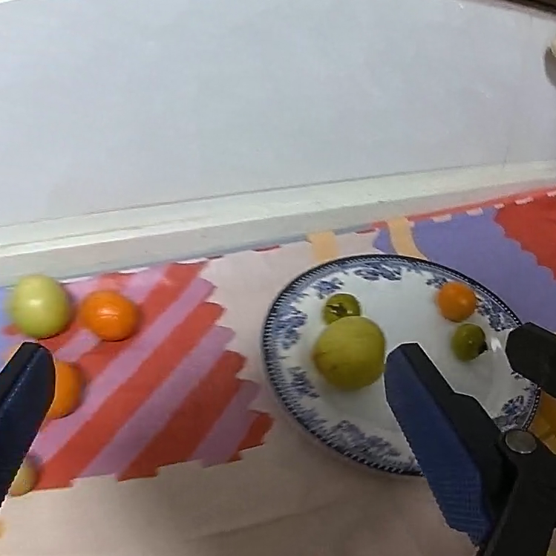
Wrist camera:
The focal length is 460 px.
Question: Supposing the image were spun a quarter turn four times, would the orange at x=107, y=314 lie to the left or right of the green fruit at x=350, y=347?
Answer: left

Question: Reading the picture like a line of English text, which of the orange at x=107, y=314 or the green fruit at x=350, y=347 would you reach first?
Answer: the orange

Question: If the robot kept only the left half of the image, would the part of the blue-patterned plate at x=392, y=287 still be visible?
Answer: no

